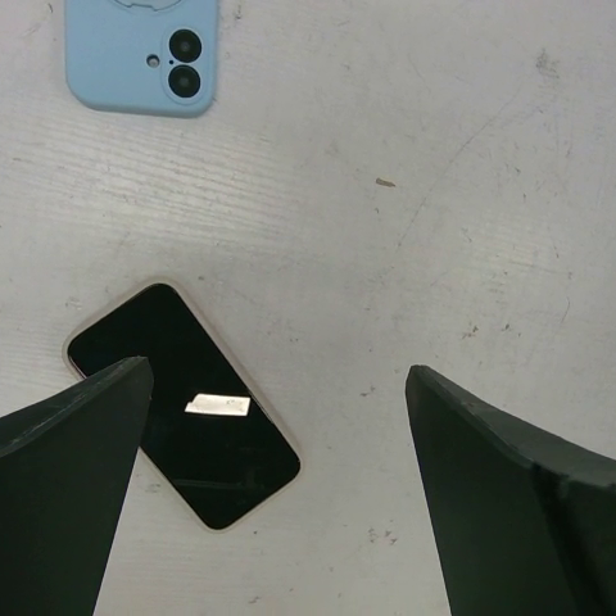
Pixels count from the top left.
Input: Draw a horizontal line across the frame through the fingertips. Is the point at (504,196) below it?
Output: No.
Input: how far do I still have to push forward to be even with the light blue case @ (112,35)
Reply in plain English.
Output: Moving straight along its axis, the tool tip reaches the level of the light blue case @ (112,35) after 191mm.
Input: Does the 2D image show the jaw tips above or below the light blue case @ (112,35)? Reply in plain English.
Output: The jaw tips appear below the light blue case @ (112,35) in the 2D image.
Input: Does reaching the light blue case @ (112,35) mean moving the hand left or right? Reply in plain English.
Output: With the gripper as reference, the light blue case @ (112,35) sits to the left.
